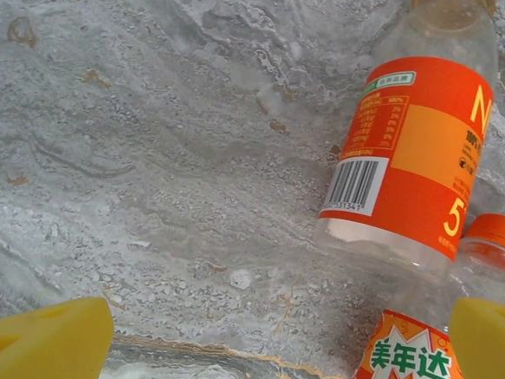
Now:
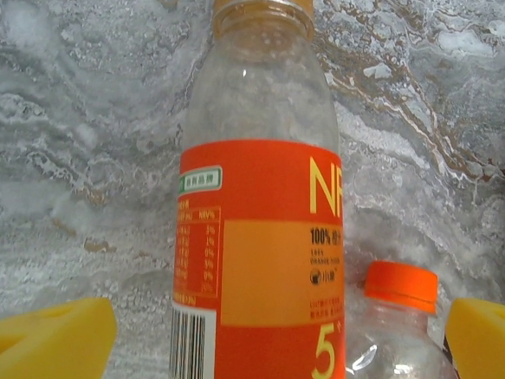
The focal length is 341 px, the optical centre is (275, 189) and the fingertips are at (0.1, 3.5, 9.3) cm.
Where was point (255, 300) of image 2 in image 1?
[419, 157]
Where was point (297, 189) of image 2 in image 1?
[466, 100]
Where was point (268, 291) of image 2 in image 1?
[430, 155]
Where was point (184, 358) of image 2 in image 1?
[351, 188]
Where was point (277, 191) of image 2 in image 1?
[453, 96]
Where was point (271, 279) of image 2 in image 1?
[434, 148]
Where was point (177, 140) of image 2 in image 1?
[354, 74]
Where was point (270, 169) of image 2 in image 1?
[452, 81]
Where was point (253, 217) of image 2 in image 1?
[432, 106]
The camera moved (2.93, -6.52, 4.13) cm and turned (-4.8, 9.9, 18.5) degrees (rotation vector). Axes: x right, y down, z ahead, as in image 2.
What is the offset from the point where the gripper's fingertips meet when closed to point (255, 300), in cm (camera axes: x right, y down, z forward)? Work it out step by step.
In image 1: (419, 157)
Lens distortion: small
With the camera's turn undone = (419, 157) rotated by (4.8, -9.9, -18.5) degrees = (335, 97)
Shift in y = 97 - 300 = -203 px
Pixels from centre = 97 - 189 = -92 px
Depth = (focal length · move down - pixels from centre · move ahead) / shift = (341 · (-6.52) - (-92) · 4.13) / (-203) = (-2223.32 - (-379.96)) / (-203) = -1843.36 / (-203) = 9.1 cm
Right of the camera = (x - centre x) · depth / focal length = (255 - 275) · 9.1 / 341 = -0.5 cm
Down from the camera = (y - centre y) · depth / focal length = (300 - 189) · 9.1 / 341 = 3.0 cm
Offset = (right, down, depth) - fingertips = (-0.5, 3.0, 9.1) - (0.1, 3.5, 9.3) = (-0.6, -0.5, -0.2) cm
If I closed now, would that point be between the fingertips? yes
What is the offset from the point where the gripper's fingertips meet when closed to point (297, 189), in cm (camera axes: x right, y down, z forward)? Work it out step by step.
In image 1: (466, 100)
Lens distortion: small
With the camera's turn undone = (466, 100) rotated by (4.8, -9.9, -18.5) degrees = (360, 31)
Shift in y = 31 - 189 = -158 px
Pixels from centre = 31 - 189 = -158 px
Depth = (focal length · move down - pixels from centre · move ahead) / shift = (341 · (-6.52) - (-158) · 4.13) / (-158) = (-2223.32 - (-652.54)) / (-158) = -1570.78 / (-158) = 9.9 cm
Right of the camera = (x - centre x) · depth / focal length = (297 - 275) · 9.9 / 341 = 0.6 cm
Down from the camera = (y - centre y) · depth / focal length = (189 - 189) · 9.9 / 341 = 0.0 cm
Offset = (right, down, depth) - fingertips = (0.6, 0.0, 9.9) - (0.1, 3.5, 9.3) = (0.5, -3.5, 0.6) cm
If I closed now, would that point be between the fingertips? no
